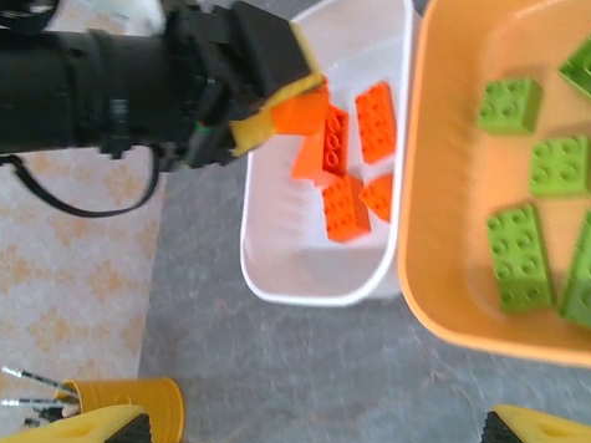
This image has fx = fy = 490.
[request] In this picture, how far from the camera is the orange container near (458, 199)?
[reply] I'd say 32.5 cm.
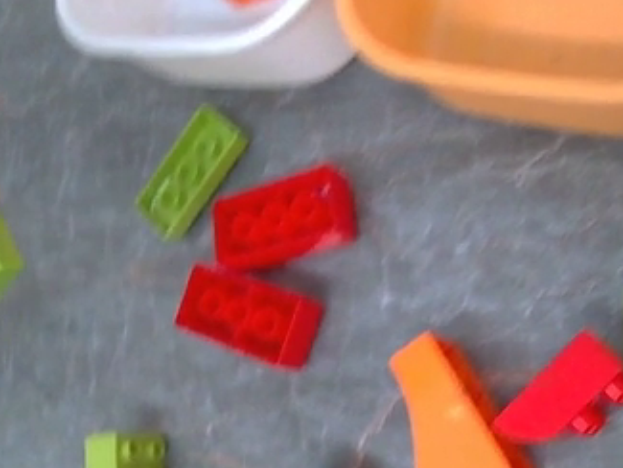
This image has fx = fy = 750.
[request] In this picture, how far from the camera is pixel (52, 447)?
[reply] I'd say 40.5 cm.
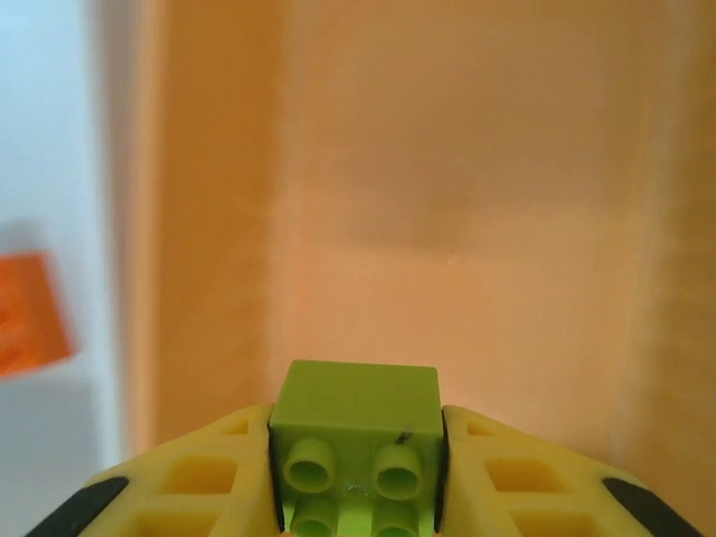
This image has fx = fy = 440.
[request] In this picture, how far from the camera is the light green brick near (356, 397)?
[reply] I'd say 7.7 cm.
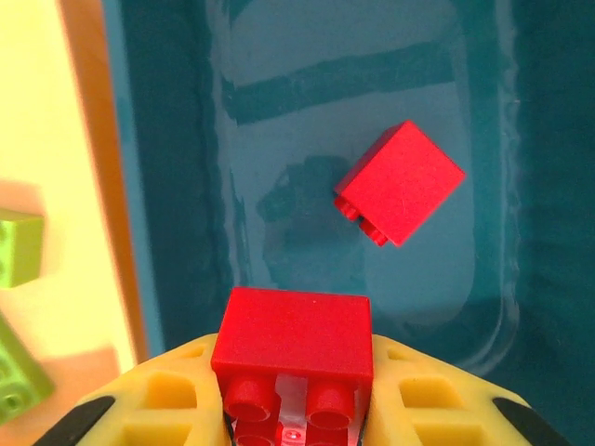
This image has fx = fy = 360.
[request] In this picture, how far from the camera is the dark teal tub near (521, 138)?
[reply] I'd say 16.1 cm.
